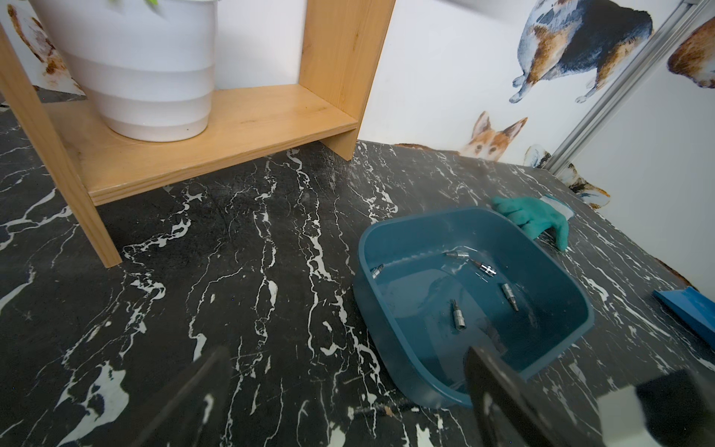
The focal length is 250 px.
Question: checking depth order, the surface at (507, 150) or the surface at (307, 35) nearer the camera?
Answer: The surface at (307, 35)

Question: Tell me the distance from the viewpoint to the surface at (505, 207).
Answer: ~0.468 m

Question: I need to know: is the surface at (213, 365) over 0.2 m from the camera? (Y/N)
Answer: N

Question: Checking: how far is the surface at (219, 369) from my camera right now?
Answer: ~0.087 m

